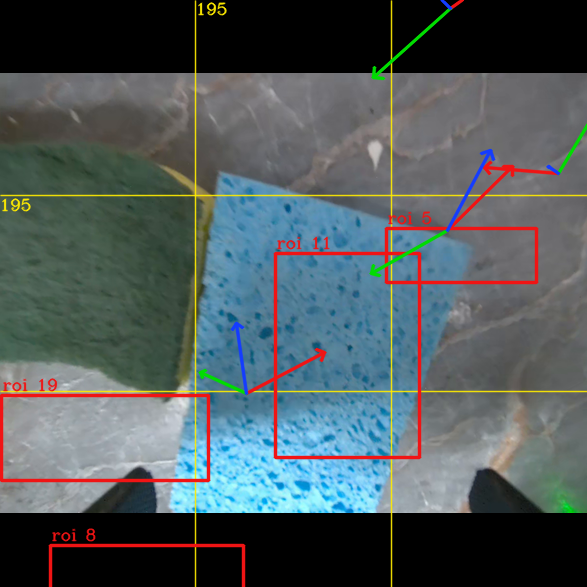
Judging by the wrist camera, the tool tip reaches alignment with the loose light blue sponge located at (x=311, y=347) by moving up.
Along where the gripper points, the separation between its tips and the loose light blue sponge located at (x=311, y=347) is 0.026 metres.
